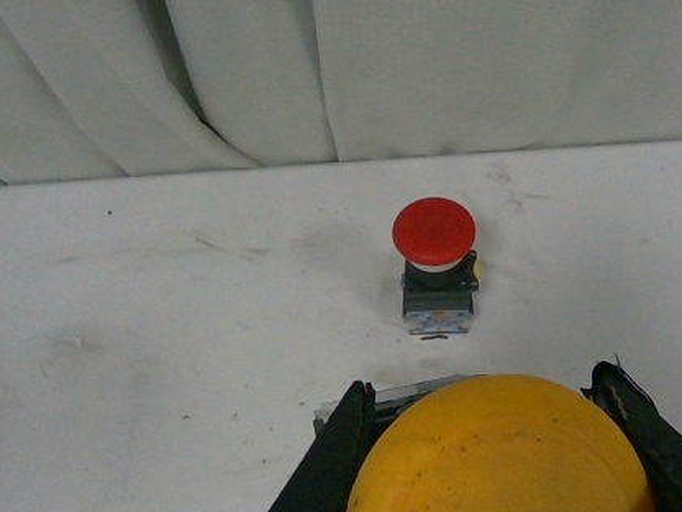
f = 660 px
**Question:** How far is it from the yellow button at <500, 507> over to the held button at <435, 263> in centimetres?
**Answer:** The actual distance between the yellow button at <500, 507> and the held button at <435, 263> is close to 22.6 centimetres.

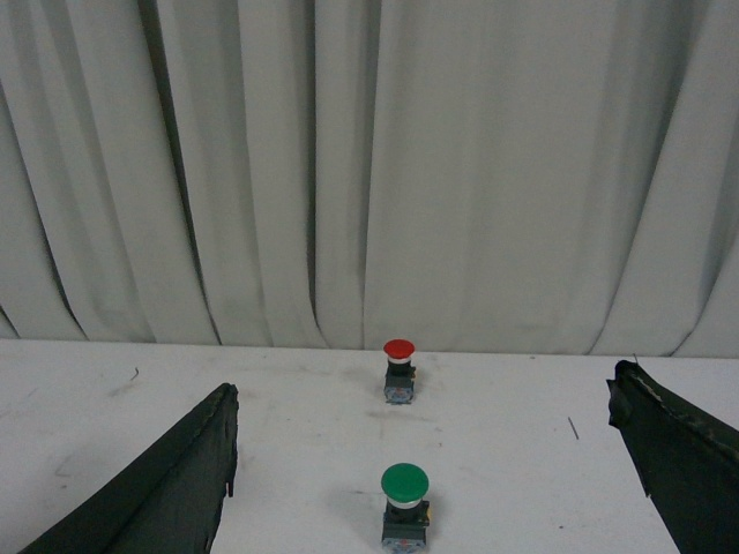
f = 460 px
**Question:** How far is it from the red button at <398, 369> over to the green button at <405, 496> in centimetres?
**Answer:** The actual distance between the red button at <398, 369> and the green button at <405, 496> is close to 22.4 centimetres.

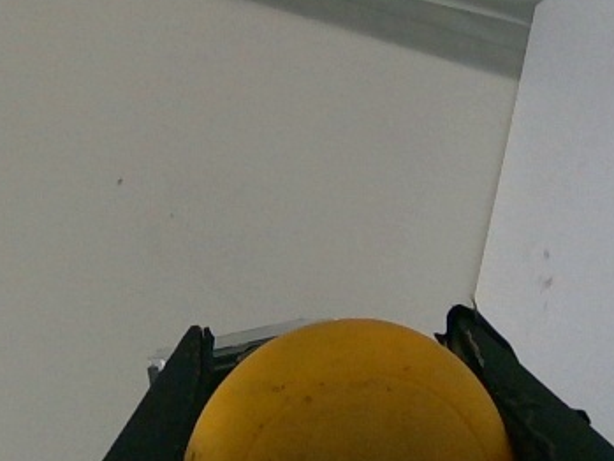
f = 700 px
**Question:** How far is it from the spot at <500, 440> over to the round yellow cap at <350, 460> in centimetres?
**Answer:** The actual distance between the spot at <500, 440> and the round yellow cap at <350, 460> is close to 1.9 centimetres.

